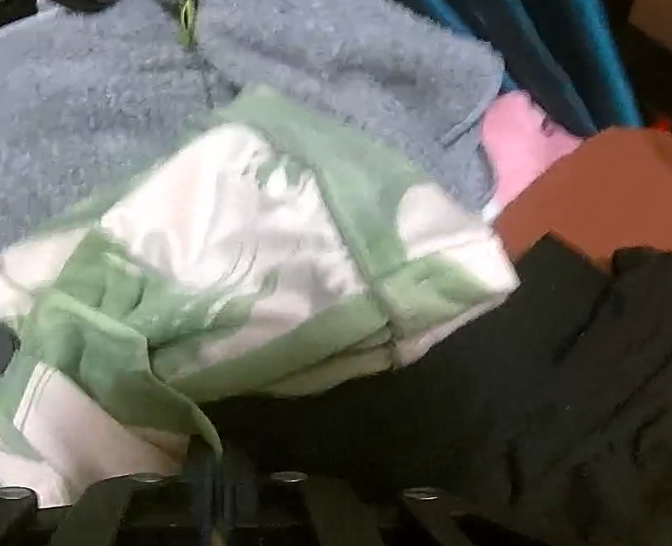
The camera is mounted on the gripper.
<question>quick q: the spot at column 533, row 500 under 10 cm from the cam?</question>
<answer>no</answer>
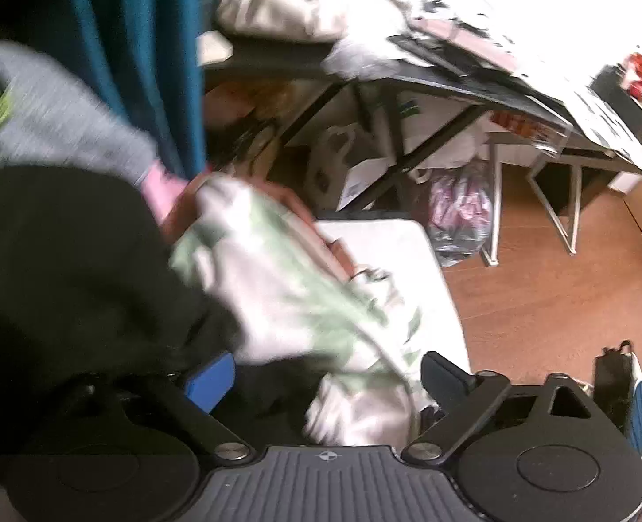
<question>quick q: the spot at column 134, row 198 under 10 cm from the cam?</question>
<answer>no</answer>
